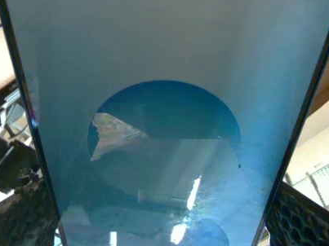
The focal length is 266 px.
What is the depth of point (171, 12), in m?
0.064
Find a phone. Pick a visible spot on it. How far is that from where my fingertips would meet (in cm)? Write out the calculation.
Where the fingertips would meet: pixel (163, 193), depth ≈ 9.5 cm
Phone: pixel (166, 99), depth ≈ 7.7 cm
Ahead = object depth - fingertip depth = 7.7 - 9.5 = -1.8 cm
Right of the fingertips ≈ 0.1 cm
Down from the fingertips ≈ -3.4 cm
Straight-line distance = √(ahead² + right² + down²) = √((-1.8)² + 0.1² + (-3.4)²) = 3.8 cm
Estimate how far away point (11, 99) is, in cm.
57.3
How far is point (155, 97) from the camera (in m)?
0.076
